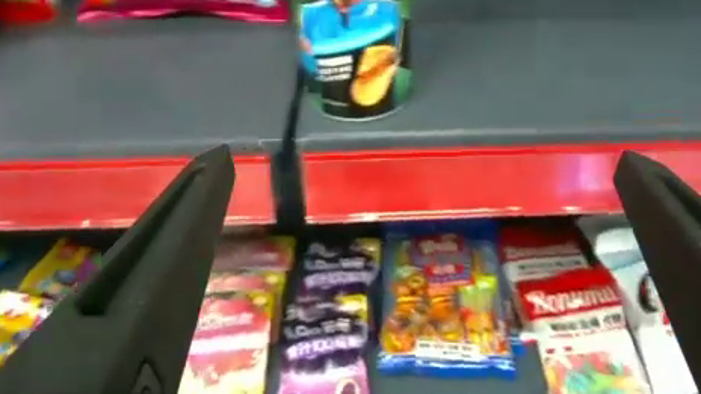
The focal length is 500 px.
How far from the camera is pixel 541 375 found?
0.576 metres

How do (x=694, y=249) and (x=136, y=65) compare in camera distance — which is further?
(x=136, y=65)

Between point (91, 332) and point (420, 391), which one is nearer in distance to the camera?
point (91, 332)

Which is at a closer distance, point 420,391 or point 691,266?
point 691,266

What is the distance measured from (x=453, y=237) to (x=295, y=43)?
0.397 metres

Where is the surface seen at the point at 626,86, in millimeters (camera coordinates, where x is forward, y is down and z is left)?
(296, -69, -172)

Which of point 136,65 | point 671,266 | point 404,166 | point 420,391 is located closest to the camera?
point 671,266

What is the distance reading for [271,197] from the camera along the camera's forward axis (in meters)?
0.287

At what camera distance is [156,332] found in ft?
0.280

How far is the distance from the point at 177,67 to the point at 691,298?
0.338m

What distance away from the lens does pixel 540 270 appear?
64.2 centimetres

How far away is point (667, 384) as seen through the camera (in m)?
0.559

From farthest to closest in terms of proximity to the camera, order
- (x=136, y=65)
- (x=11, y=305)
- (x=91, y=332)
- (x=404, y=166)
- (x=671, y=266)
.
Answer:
(x=11, y=305), (x=136, y=65), (x=404, y=166), (x=671, y=266), (x=91, y=332)

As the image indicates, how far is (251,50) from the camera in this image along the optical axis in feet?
1.184

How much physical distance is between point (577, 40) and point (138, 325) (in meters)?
0.355

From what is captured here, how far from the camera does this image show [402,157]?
0.884 ft

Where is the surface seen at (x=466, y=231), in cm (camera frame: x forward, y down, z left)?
(68.4, 4.8, -16.1)

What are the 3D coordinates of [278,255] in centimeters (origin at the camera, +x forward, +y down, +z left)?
(69.5, 8.1, 9.8)

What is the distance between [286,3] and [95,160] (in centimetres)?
19.7

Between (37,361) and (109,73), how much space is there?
12.71 inches

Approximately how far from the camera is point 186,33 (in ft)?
1.265

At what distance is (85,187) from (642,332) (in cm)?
61.4

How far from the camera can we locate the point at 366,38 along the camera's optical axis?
25.7 cm
